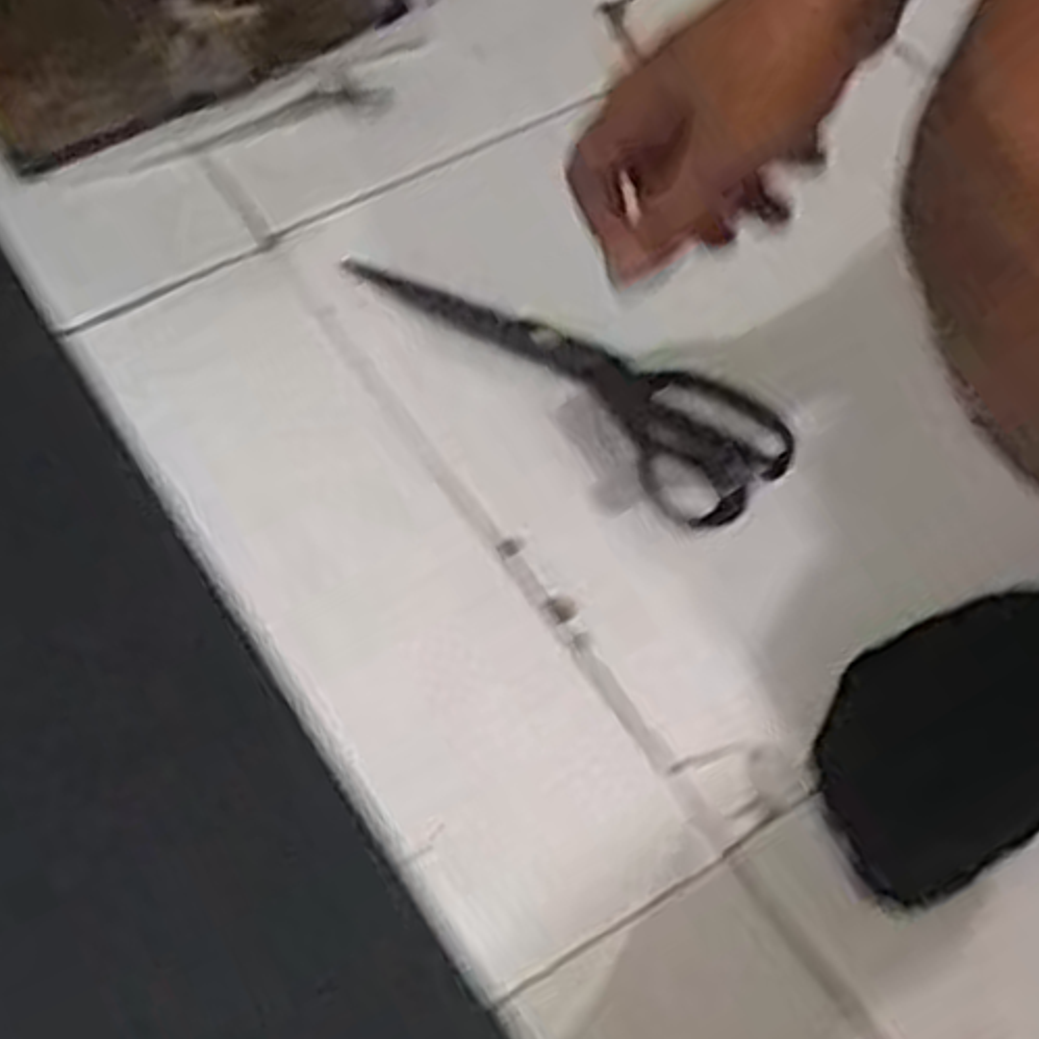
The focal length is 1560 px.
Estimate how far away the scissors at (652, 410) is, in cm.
78.3
